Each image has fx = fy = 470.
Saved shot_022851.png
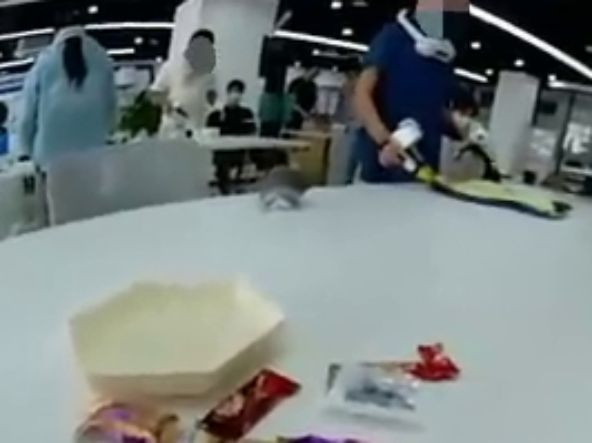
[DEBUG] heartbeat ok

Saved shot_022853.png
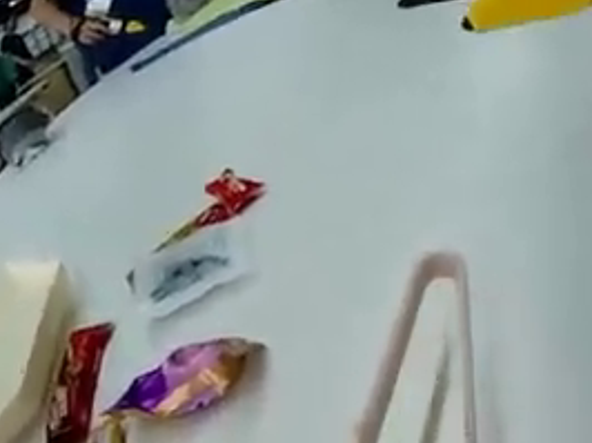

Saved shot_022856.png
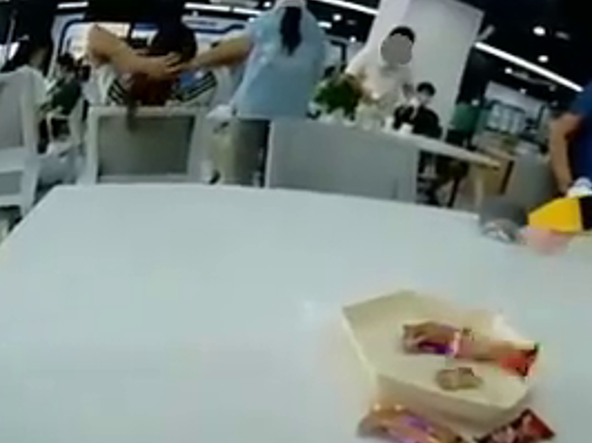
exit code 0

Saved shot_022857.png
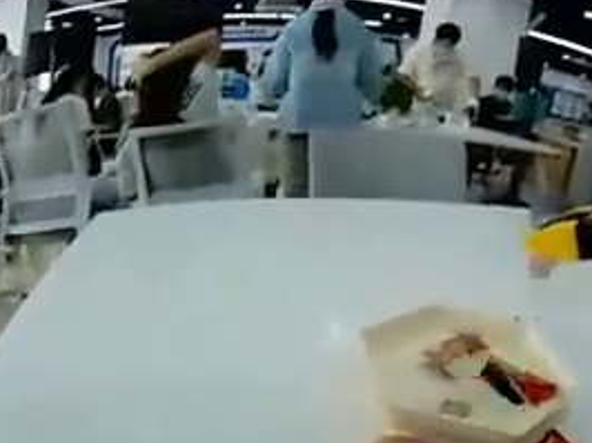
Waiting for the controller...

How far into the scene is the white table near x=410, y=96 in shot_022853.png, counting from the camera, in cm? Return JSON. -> {"estimate_cm": 40.3}
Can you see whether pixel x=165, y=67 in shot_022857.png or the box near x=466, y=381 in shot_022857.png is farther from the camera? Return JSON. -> {"estimate": "pixel x=165, y=67 in shot_022857.png"}
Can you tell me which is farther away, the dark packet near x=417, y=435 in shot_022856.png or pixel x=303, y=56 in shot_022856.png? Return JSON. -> {"estimate": "pixel x=303, y=56 in shot_022856.png"}
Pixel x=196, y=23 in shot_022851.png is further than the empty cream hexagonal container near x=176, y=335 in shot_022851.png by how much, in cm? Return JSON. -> {"estimate_cm": 504.6}
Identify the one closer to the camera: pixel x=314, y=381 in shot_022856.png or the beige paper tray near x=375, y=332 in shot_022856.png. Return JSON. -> {"estimate": "pixel x=314, y=381 in shot_022856.png"}
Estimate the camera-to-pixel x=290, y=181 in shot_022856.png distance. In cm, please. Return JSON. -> {"estimate_cm": 116.5}
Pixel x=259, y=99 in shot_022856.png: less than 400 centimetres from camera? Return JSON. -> {"estimate": true}
